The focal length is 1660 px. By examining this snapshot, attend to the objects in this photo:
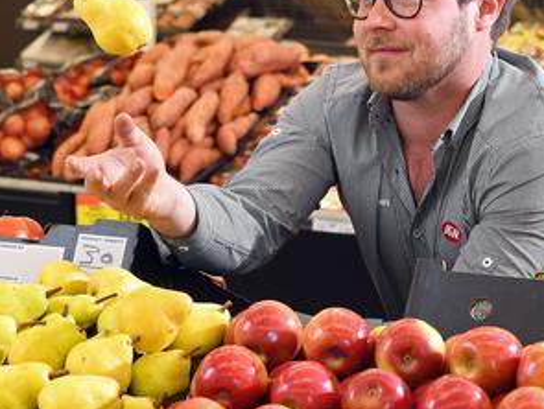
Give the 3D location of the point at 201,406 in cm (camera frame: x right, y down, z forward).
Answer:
(-8, 23, 192)

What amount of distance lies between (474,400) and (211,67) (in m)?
3.69

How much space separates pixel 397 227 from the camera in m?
3.24

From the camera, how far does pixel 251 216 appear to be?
3.12m

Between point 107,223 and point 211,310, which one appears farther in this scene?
point 107,223

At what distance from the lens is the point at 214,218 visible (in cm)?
293

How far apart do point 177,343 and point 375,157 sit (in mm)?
1166

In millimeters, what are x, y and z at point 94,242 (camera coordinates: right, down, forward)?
(-277, 59, 2590)

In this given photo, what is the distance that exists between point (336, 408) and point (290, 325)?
0.47ft

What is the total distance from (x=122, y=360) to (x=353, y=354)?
0.29 m

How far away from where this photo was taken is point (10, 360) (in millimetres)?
2172

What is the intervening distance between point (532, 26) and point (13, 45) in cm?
523

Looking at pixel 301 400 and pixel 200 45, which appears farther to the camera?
pixel 200 45

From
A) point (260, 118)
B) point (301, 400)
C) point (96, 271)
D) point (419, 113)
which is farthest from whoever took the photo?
point (260, 118)

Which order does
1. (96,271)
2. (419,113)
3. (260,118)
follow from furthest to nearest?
1. (260,118)
2. (419,113)
3. (96,271)

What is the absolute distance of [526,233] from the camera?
2957 millimetres

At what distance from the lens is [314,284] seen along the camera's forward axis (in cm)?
453

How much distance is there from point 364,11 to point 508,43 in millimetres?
3987

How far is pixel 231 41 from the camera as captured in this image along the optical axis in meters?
5.72

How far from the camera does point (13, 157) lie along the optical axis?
5348 millimetres

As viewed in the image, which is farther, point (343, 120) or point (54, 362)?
point (343, 120)

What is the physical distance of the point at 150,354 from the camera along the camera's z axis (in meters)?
2.12

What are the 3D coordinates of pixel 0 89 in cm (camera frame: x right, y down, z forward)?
(-94, -40, 575)
